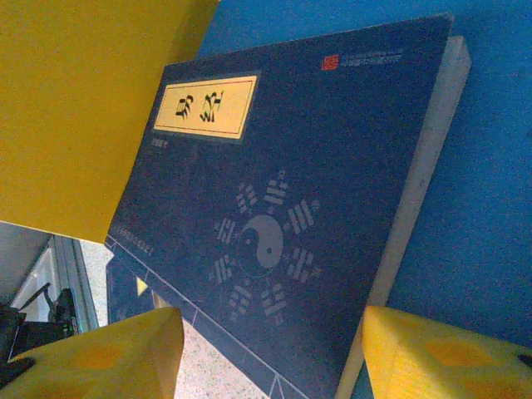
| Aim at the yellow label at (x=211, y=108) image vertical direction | Up |
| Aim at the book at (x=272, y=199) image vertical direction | Up |
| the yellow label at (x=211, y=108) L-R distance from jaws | Left by 3.0 centimeters |
